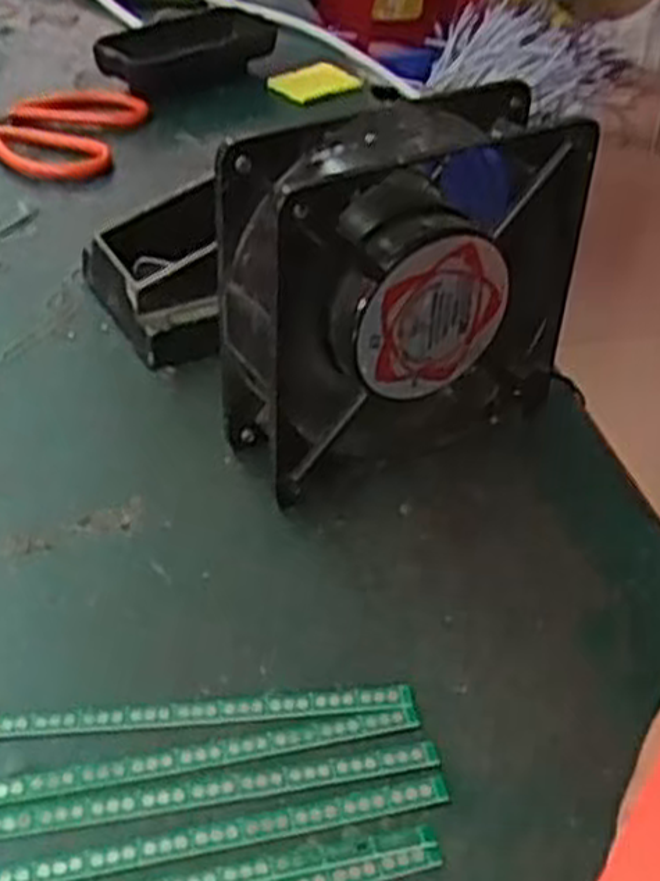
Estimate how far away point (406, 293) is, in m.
0.351
